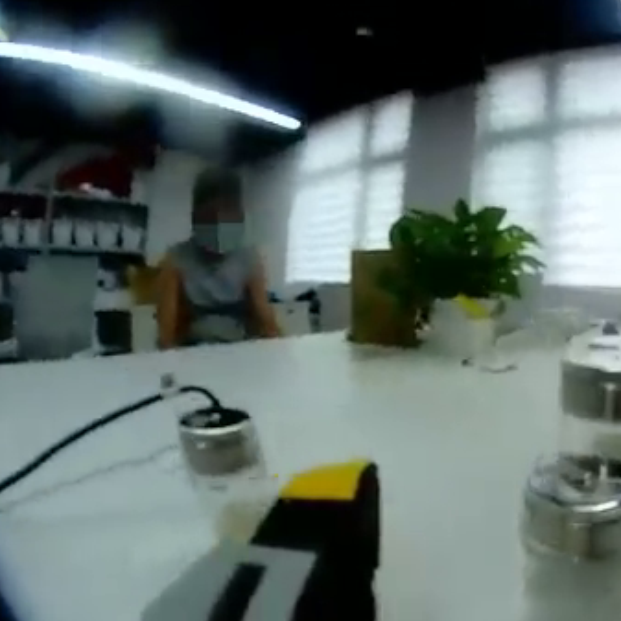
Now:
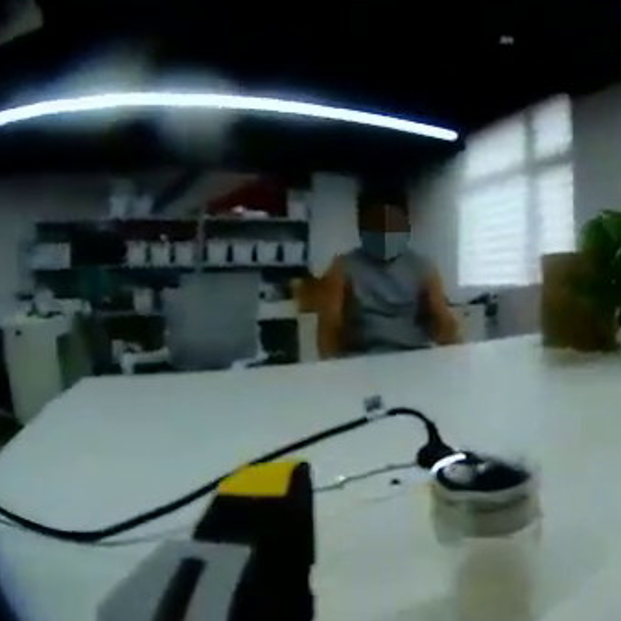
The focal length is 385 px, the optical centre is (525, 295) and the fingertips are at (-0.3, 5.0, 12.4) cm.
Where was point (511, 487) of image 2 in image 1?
[233, 428]
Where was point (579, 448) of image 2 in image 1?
[368, 437]
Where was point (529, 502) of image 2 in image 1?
[247, 442]
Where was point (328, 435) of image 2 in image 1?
[132, 406]
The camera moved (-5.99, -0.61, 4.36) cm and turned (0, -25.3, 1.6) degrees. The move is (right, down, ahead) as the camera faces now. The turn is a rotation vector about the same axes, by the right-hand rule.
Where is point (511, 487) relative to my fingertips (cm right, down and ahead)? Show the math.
In image 1: (233, 428)
Lens distortion: too large to triangulate
Depth ≈ 13.1 cm
Right of the camera ≈ -0.5 cm
Down from the camera ≈ 7.2 cm
Offset = (right, down, depth) − fingertips = (-0.5, 7.2, 13.1) − (-0.3, 5.0, 12.4) = (-0.2, 2.2, 0.7) cm
Between the fingers? no
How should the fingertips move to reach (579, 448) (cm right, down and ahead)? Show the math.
In image 1: (368, 437)
Lens distortion: too large to triangulate
Depth ≈ 36.4 cm
Right of the camera ≈ 5.5 cm
Down from the camera ≈ 15.5 cm
Offset = (right, down, depth) − fingertips = (5.5, 15.5, 36.4) − (-0.3, 5.0, 12.4) = (5.8, 10.5, 24.0) cm
Between the fingers? no
